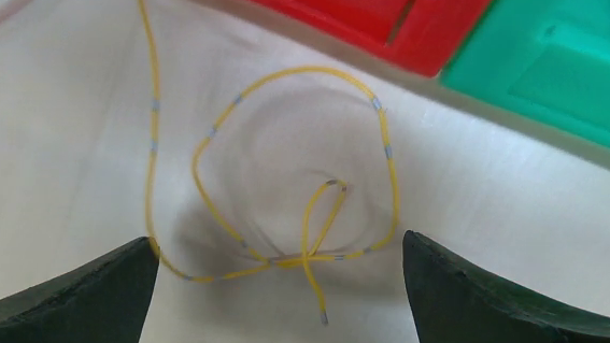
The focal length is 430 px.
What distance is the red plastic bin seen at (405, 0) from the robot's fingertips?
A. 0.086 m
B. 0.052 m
A.
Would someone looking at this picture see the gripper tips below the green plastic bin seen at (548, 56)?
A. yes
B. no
A.
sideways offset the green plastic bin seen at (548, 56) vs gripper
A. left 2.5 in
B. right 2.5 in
B.
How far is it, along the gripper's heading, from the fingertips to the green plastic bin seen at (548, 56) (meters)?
0.005 m
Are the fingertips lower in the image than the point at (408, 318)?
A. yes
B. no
B.
